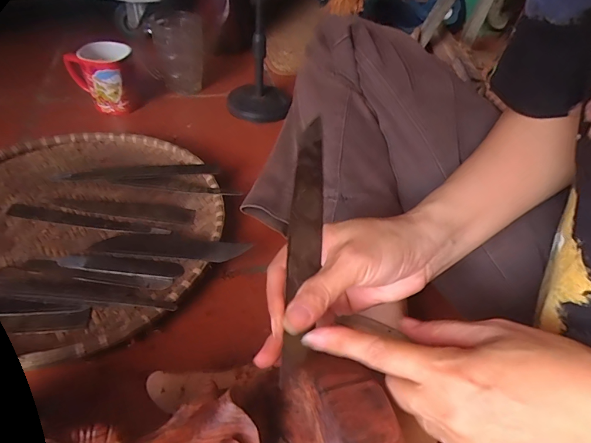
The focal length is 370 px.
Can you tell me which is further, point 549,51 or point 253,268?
point 253,268

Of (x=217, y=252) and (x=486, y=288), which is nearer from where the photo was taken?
(x=486, y=288)

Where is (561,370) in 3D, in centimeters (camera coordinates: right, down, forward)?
(12.4, 6.9, 17.3)

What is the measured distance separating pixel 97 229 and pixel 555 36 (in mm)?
464

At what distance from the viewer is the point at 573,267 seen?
8.01 inches

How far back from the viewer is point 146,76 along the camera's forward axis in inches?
26.50

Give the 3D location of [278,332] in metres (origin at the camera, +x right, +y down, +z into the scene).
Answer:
(-0.010, 0.065, 0.216)

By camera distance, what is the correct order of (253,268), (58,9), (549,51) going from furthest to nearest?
(58,9), (253,268), (549,51)

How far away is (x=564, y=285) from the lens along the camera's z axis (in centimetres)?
21.2

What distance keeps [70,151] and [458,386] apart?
54.6 cm

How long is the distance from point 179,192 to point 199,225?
0.188 ft

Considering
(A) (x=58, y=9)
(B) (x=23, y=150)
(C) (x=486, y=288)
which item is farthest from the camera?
(A) (x=58, y=9)

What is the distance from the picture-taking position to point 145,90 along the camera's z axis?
27.34 inches

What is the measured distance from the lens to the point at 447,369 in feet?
0.627

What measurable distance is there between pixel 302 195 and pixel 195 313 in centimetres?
19.2

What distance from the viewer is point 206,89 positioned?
2.311 ft

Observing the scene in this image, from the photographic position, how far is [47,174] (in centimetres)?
49.3

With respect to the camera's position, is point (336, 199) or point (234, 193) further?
point (234, 193)

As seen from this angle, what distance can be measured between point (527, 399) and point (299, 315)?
0.119 meters

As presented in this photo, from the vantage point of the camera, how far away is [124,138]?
0.534 m

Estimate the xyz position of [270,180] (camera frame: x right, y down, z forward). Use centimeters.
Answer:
(-2.8, -4.5, 41.2)

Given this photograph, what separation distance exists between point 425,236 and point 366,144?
159 mm

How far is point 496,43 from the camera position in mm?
1015
